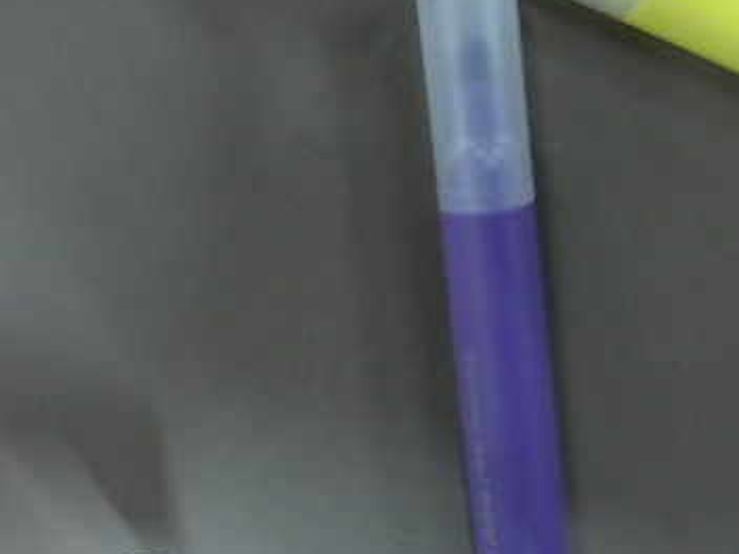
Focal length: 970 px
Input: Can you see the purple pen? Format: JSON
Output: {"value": true}
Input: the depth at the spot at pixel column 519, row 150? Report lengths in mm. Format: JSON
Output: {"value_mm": 155}
